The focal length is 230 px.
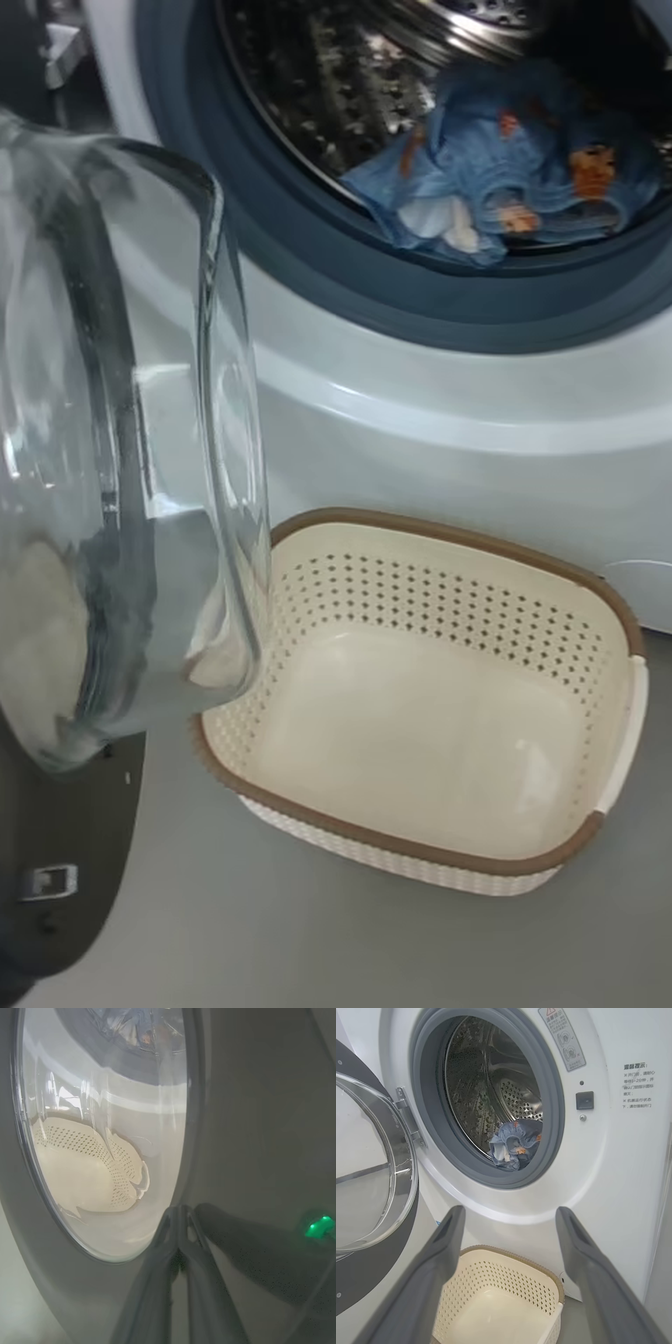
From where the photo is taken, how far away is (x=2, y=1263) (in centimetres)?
51.6

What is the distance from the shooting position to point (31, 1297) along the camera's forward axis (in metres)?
0.518

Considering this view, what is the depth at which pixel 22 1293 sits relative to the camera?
1.682ft

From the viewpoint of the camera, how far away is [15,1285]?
512 mm
